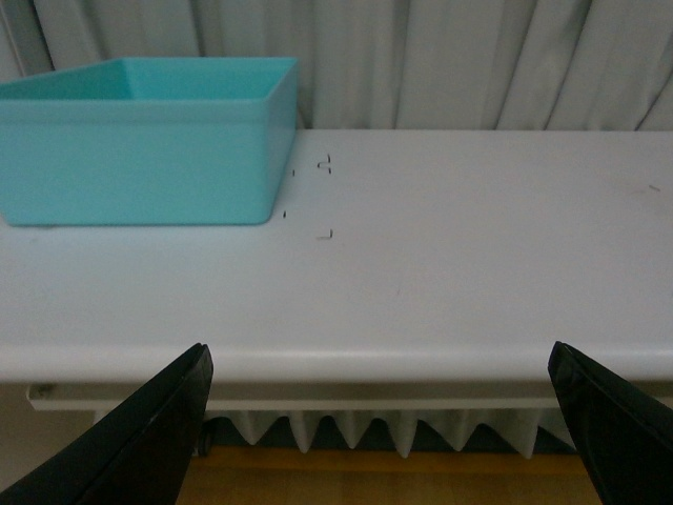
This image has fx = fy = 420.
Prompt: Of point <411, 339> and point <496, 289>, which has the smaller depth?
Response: point <411, 339>

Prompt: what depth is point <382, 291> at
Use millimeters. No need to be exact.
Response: 312

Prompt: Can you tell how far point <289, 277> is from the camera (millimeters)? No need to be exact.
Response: 328

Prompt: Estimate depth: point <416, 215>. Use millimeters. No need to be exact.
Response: 421

